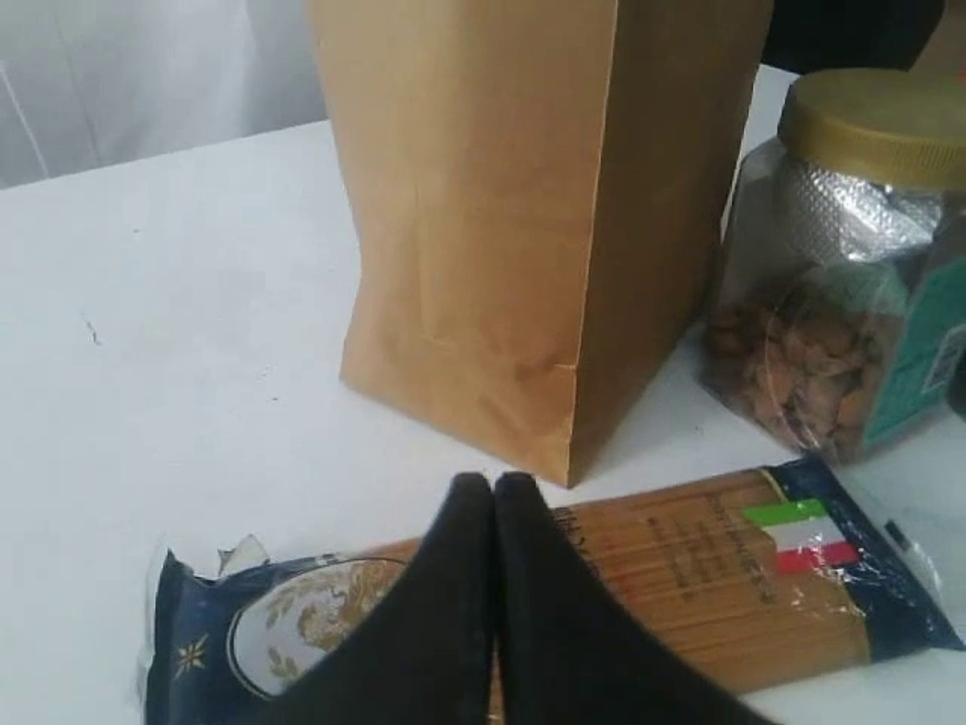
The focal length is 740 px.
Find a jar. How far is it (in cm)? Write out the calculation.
Location: (836, 331)
Edges: (829, 456), (847, 70)
Size in pixels = sqrt((847 - 829)^2 + (456 - 70)^2) = 386 px
True size: about 17.9 cm
Depth = focal length * true size / size in pixels = 740 * 17.9 / 386 = 34.3 cm
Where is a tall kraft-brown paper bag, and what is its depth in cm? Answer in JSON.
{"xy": [538, 150], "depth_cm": 26.0}
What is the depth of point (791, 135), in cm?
32.1
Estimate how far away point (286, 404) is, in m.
0.397
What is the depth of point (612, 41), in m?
0.232
